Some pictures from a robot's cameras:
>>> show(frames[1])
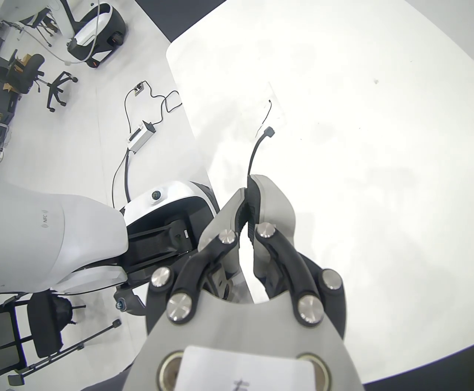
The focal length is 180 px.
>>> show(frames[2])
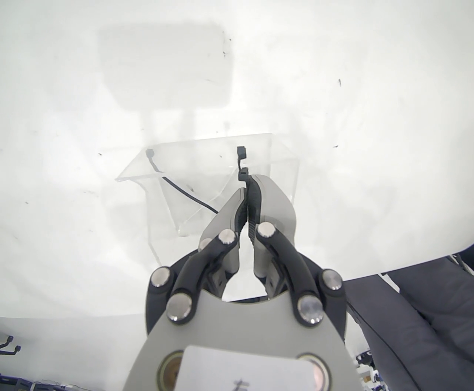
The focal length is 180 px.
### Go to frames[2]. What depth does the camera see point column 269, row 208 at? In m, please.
0.10 metres

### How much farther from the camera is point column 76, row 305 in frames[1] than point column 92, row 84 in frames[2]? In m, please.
1.42 metres

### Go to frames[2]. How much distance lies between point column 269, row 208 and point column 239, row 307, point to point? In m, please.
0.05 metres

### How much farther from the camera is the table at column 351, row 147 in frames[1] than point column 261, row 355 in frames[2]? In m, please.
0.29 metres

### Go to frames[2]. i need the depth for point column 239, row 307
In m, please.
0.06 metres

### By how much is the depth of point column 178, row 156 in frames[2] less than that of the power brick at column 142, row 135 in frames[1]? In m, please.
1.39 metres

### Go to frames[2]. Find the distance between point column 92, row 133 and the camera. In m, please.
0.11 metres

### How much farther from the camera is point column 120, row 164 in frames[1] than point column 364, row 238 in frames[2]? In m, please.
1.38 metres

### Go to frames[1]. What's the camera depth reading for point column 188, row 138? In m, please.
1.40 metres

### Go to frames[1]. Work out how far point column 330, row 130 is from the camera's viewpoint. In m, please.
0.36 metres

